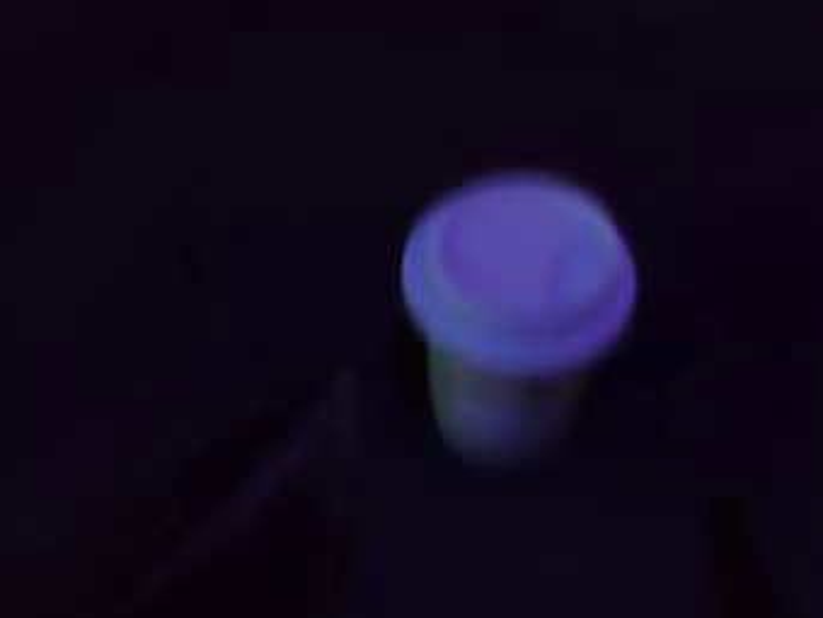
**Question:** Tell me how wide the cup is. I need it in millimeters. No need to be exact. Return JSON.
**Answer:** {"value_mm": 33}

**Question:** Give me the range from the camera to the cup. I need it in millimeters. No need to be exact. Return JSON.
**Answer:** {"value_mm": 164}

